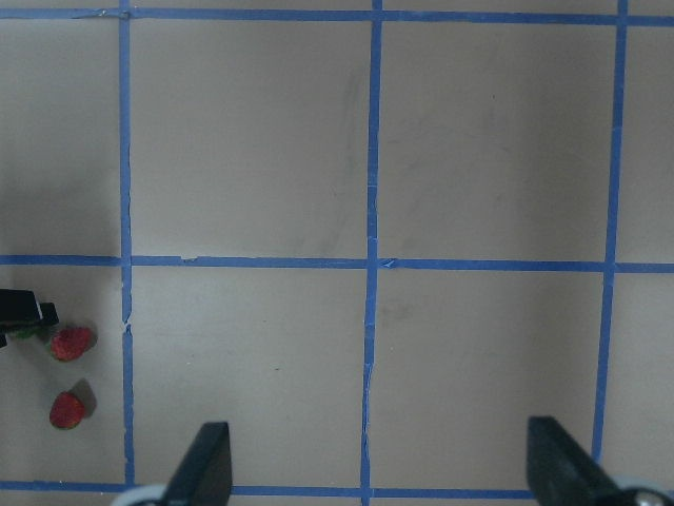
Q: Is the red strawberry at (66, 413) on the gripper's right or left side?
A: Left.
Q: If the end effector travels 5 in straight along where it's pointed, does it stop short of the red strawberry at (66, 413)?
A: Yes.
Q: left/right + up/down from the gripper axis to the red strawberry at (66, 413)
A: Left by 10.9 in, down by 5.0 in.
